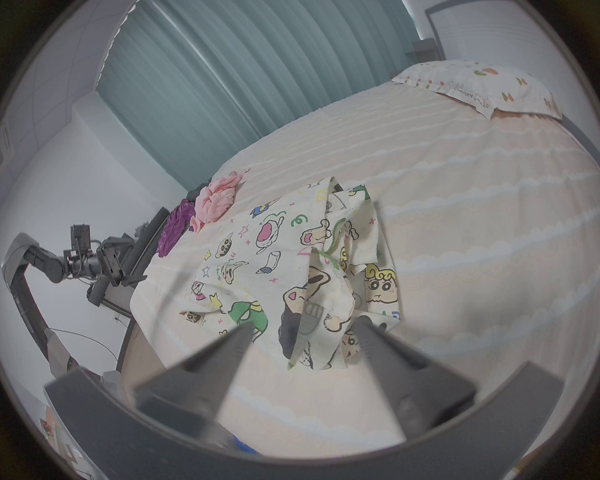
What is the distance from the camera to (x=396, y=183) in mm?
203

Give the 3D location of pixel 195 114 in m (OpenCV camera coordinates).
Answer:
(-1.108, -1.338, 1.254)

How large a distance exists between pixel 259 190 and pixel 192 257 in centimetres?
27.9

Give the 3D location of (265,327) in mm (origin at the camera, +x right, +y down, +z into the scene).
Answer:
(-28, 71, 121)

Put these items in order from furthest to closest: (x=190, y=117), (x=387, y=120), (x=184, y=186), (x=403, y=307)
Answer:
(x=184, y=186) → (x=190, y=117) → (x=387, y=120) → (x=403, y=307)

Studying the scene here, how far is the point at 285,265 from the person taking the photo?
15.4 centimetres

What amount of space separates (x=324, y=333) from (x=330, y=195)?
148 millimetres

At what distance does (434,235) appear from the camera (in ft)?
0.458

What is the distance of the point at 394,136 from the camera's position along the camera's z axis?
275 mm

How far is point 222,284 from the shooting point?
7.60 inches

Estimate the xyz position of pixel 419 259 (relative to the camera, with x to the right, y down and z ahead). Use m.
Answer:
(0.118, 0.019, 0.136)

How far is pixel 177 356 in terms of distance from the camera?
210mm

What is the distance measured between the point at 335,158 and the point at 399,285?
300 mm

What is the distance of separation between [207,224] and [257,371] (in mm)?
504

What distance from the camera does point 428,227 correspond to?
147mm

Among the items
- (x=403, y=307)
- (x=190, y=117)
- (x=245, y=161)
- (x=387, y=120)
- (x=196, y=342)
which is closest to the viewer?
(x=403, y=307)

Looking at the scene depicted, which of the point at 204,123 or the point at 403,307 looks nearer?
the point at 403,307

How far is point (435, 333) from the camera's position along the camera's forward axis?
0.094 meters

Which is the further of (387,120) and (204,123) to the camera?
(204,123)

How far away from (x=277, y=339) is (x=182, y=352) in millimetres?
243

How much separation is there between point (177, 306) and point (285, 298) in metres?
0.345

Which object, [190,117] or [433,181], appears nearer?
[433,181]

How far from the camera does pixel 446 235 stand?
0.431 feet
